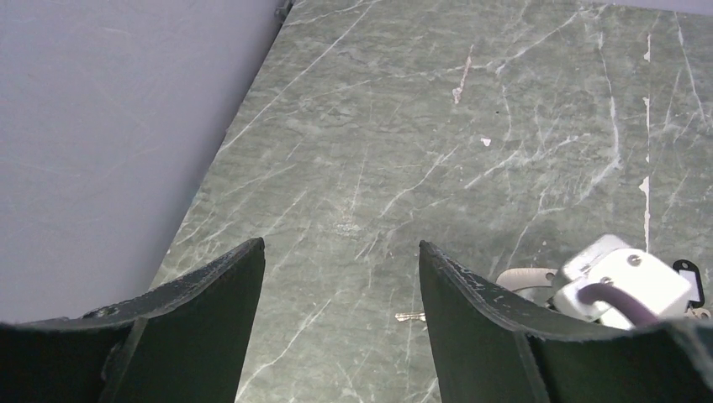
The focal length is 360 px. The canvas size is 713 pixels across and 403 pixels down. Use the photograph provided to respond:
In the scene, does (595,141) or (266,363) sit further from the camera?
(595,141)

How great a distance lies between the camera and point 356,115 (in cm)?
46.9

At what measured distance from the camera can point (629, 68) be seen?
46.3 cm

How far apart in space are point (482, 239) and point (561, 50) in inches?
11.67

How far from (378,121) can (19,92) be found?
34.2 centimetres

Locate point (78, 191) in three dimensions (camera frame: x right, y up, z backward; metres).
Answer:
(-0.251, 0.011, -0.325)

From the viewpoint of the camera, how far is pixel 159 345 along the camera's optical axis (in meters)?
0.07

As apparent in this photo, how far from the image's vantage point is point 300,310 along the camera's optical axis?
1.244ft

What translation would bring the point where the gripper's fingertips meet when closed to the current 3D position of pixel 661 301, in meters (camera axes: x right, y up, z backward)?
(0.152, -0.029, -0.022)

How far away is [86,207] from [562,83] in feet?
1.83

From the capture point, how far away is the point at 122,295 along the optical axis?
39.8 cm

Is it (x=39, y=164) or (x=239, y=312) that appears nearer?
(x=239, y=312)

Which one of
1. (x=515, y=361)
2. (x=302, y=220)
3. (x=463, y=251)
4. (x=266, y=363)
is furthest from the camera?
(x=302, y=220)

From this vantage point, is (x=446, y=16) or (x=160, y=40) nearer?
(x=160, y=40)

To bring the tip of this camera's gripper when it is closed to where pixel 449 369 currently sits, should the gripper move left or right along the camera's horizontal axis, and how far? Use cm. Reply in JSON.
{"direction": "right", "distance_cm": 3.2}

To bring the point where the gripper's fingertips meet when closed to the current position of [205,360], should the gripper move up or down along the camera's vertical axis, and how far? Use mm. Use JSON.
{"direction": "down", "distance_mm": 22}

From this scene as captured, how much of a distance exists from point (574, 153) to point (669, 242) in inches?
5.17

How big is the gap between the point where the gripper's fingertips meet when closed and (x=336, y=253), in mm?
254

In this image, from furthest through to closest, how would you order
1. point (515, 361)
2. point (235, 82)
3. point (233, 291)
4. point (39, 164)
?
point (235, 82) → point (39, 164) → point (233, 291) → point (515, 361)

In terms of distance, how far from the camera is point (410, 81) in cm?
48.4

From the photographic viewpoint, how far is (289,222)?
0.42 meters

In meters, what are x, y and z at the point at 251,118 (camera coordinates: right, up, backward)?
(-0.138, 0.113, -0.482)

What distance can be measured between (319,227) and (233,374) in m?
0.30

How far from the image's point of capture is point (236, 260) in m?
0.12

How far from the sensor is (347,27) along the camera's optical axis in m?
0.53

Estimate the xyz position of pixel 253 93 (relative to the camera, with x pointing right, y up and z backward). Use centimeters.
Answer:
(-14.0, 15.2, -49.8)

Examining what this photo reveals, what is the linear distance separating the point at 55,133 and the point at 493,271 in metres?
0.42
